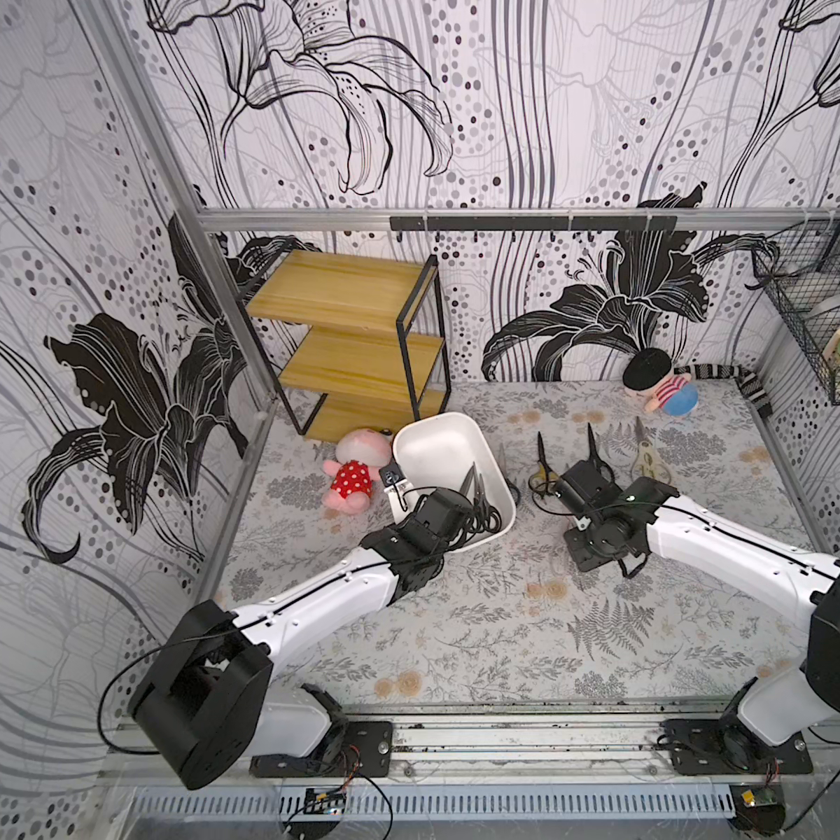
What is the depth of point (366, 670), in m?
0.830
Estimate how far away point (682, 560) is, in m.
0.566
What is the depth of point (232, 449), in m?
1.129
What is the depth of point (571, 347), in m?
1.204
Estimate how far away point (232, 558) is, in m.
0.961
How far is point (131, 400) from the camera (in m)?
0.799
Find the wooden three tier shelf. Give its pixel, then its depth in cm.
(345, 344), 106.8 cm
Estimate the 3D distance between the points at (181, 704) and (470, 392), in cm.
88.6
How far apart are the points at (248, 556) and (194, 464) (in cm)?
20.4
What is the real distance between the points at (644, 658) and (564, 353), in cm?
67.8
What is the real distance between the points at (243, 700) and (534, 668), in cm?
51.7
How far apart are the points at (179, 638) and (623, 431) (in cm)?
92.4
